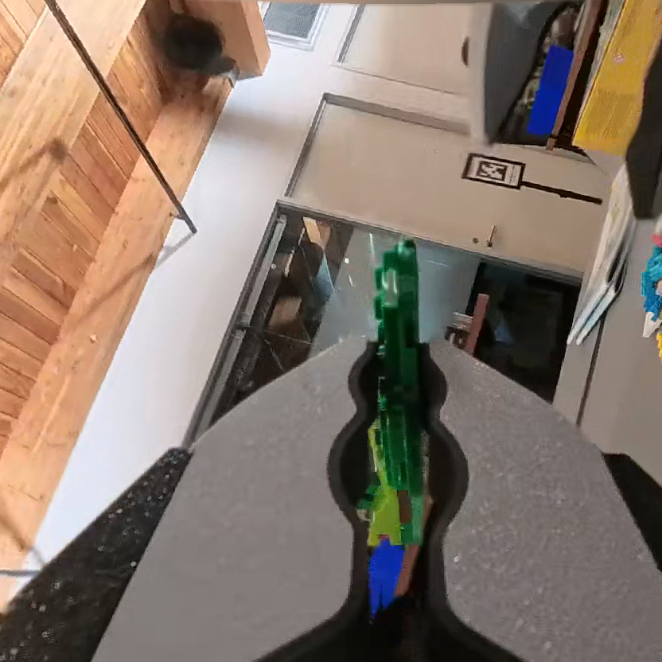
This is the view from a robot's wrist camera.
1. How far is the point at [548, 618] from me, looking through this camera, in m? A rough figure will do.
It's about 0.07 m away.
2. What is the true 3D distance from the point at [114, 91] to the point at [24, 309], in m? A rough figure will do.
It comes to 1.51 m.
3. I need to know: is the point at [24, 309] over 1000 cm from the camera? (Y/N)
N
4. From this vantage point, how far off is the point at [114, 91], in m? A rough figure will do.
Estimated at 4.42 m.
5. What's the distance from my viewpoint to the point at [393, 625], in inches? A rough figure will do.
I'd say 64 in.
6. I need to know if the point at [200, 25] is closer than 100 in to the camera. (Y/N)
N
